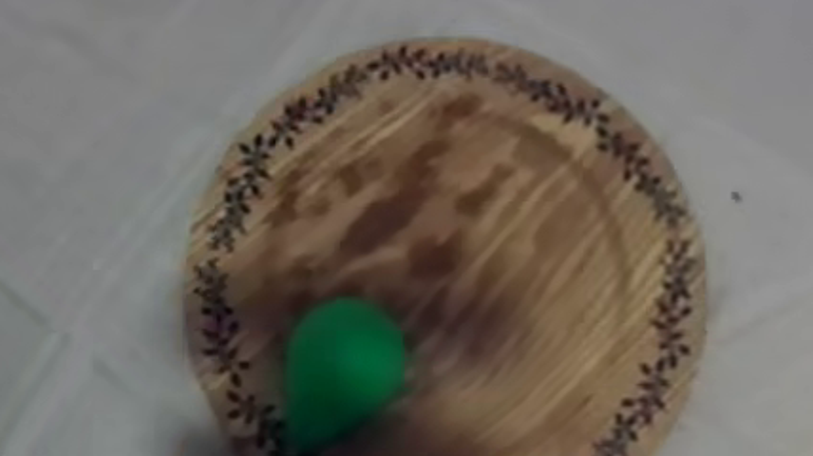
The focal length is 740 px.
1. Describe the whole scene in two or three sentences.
A round wooden board with a dark leafy border lies on a pale surface. A smooth, blurry green object is over its lower left part, and darker brown patches mark the middle of the board.
2. What's the minimum gripper opening that fits around the object at (340, 369), in inches?
approximately 2.9 in
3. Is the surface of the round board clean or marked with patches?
It is marked with darker brown patches.
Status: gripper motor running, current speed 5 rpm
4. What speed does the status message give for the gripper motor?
5 rpm
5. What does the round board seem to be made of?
It seems to be made of wood.
